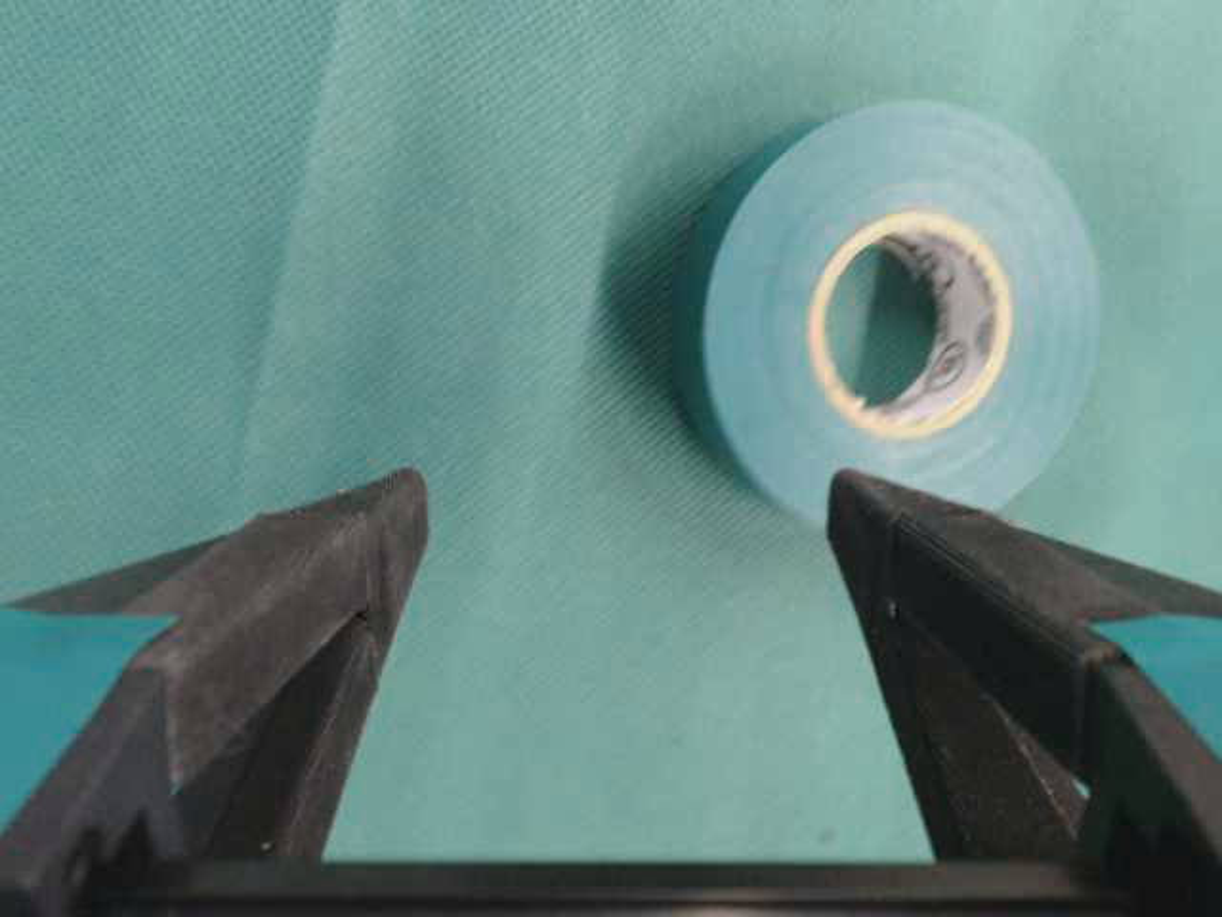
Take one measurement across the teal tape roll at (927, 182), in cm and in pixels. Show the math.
Physical size ≈ 7.6 cm
Edges: (678, 331), (1096, 290)
Apparent size = √((1096 − 678)² + (331 − 290)²) = 420 px
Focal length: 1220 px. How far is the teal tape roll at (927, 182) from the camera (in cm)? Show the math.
Depth = focal length × physical size / apparent size = 1220 × 7.6 / 420 = 22.1 cm
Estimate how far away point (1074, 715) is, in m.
0.092
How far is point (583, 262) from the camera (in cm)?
20.9
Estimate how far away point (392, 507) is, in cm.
15.3
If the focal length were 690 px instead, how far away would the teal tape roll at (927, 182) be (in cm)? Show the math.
Depth = focal length × physical size / apparent size = 690 × 7.6 / 420 = 12.5 cm
